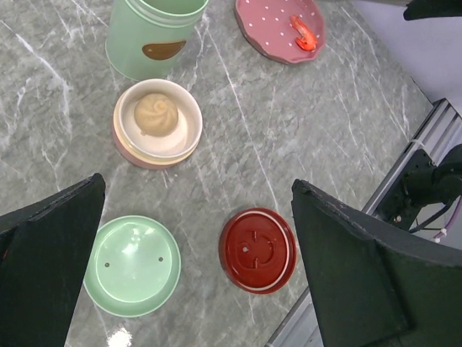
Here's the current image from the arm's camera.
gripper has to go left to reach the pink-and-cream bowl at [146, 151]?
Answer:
yes
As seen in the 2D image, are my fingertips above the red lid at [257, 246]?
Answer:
yes
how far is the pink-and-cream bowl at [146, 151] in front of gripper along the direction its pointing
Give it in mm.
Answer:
189
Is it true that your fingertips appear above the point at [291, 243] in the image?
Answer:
yes
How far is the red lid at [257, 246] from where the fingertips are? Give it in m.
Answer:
0.354
